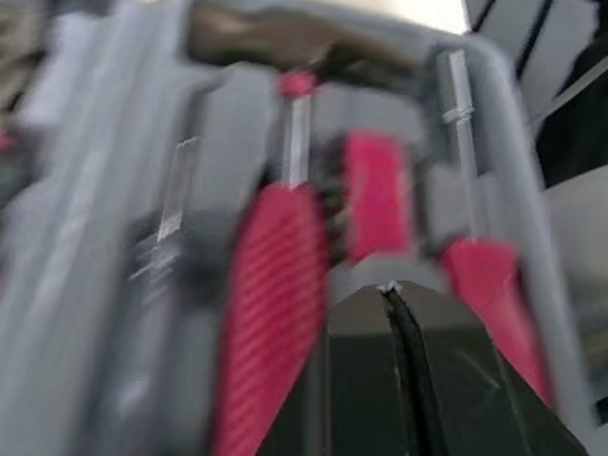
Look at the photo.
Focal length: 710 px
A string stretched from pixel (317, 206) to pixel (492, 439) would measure 104 millimeters.
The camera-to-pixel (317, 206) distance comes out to 162 millimeters.
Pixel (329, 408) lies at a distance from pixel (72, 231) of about 99 millimeters.
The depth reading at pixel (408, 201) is 168 millimeters.
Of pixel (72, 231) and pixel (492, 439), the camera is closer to pixel (492, 439).
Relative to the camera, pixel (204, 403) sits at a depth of 135 millimeters.
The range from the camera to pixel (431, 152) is 191 millimeters.
